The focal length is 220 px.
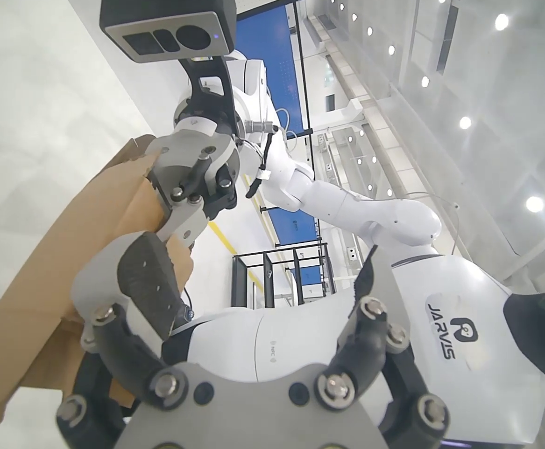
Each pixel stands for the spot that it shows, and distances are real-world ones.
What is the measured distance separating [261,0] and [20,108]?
281.7 centimetres

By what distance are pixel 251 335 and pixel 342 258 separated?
5150mm

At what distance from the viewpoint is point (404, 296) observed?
0.347 metres

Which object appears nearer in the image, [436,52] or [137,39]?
[137,39]

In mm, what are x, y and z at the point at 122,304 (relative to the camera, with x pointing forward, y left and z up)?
(72, 53, -28)

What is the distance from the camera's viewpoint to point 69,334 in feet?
0.247

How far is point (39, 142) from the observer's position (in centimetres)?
26.8

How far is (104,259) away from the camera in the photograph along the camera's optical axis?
3.22 inches

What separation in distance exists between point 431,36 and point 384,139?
1977 mm

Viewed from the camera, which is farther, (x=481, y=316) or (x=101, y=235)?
(x=481, y=316)

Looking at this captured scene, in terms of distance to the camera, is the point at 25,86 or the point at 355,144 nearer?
the point at 25,86

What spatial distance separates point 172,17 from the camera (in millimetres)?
102

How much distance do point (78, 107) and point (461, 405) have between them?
700 mm

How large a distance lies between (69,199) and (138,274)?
331 mm

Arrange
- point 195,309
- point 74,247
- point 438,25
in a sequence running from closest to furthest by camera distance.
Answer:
point 74,247 → point 195,309 → point 438,25

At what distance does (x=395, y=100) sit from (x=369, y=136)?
93.2cm

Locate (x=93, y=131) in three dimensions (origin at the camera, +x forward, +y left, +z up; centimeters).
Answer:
(36.3, 31.2, 16.4)

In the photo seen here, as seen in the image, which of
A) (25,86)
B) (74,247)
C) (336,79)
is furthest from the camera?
(336,79)

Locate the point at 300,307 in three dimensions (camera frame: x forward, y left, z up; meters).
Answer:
(0.479, -0.061, -0.181)

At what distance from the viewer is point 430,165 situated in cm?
459.9

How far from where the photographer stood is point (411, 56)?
434.5 centimetres

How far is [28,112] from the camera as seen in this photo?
0.257 m

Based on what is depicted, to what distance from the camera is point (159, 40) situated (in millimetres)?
115
